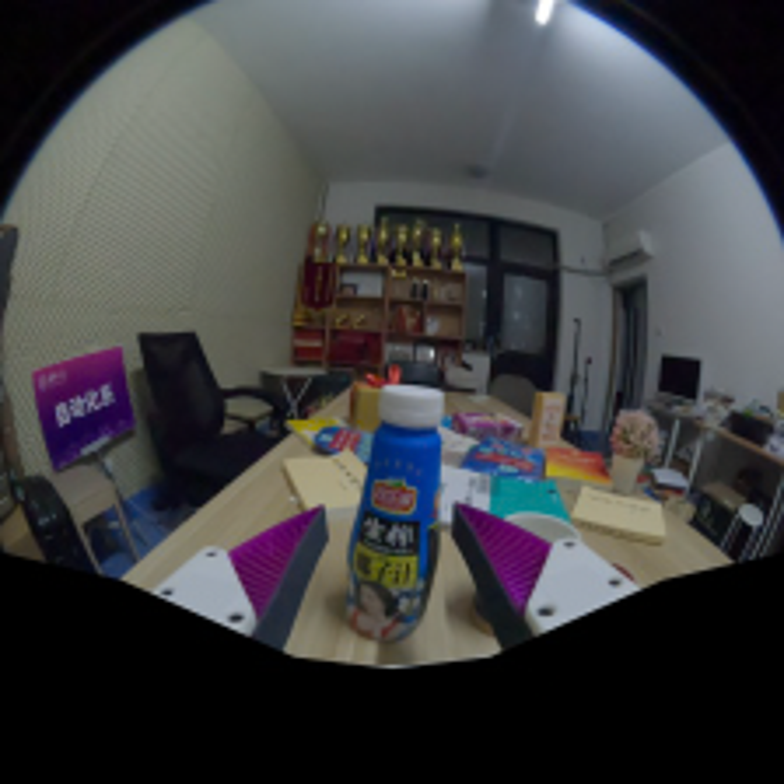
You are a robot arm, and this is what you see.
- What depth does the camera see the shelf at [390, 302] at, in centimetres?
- Somewhere near 311.9 cm.
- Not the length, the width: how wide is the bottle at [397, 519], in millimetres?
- 47 mm wide.
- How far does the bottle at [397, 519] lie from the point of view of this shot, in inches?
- The bottle at [397, 519] sits about 7.0 in away.
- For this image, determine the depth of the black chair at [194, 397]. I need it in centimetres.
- Somewhere near 126.4 cm.
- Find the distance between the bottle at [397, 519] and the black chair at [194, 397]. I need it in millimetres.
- approx 1463 mm
